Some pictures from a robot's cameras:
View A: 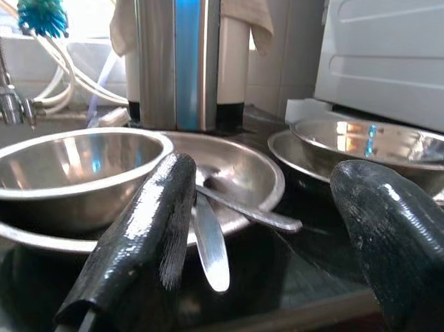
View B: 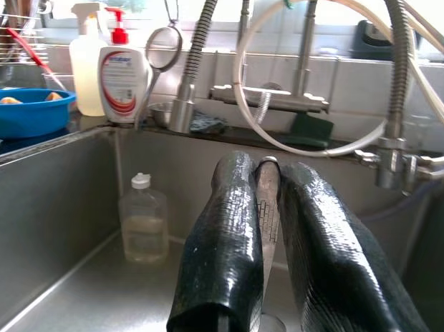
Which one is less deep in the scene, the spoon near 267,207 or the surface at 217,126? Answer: the spoon near 267,207
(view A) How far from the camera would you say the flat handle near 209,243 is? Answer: 0.135 m
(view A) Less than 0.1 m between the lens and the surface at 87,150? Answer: no
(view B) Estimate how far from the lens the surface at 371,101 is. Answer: 0.417 m
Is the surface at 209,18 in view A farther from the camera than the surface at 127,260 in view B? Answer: no
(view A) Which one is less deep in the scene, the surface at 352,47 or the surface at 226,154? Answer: the surface at 226,154
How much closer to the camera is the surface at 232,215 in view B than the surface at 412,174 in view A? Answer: 0.132 m
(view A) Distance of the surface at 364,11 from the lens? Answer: 0.425 m
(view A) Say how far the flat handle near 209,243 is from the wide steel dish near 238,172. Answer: 0.119 m
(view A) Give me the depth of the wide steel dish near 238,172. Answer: 0.248 m
